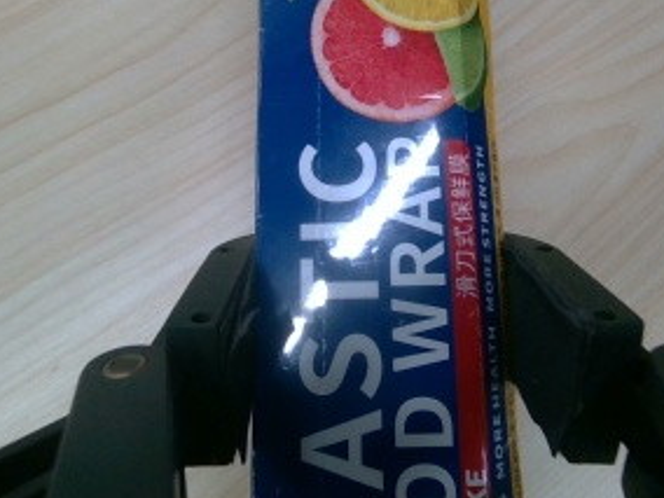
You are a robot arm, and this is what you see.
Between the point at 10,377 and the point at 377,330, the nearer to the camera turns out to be the point at 377,330.
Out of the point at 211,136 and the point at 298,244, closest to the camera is the point at 298,244.
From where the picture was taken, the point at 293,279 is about 81 mm away.
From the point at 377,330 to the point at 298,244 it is 19 mm.
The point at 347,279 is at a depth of 80 mm.
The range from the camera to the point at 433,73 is 88 mm.
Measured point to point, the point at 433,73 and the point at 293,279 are 43 mm apart.
